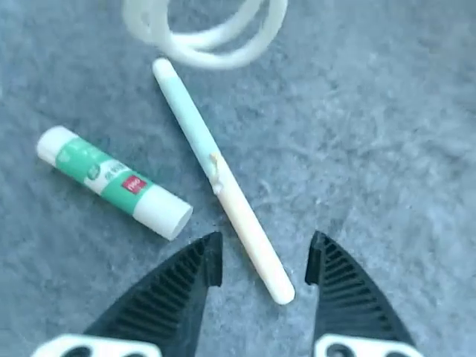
Before I do anything, I need to know how wide the pale green-and-cream pen is. Answer in cm. Leave out the unit.
=> 1.2
What's your best estimate of how long the pale green-and-cream pen is in cm? Leave out the unit.
=> 14.5
Checking: how far is the green-and-white glue stick at [112, 182] from the pale green-and-cream pen at [219, 179] in cm? Leave out the unit.
=> 5.1
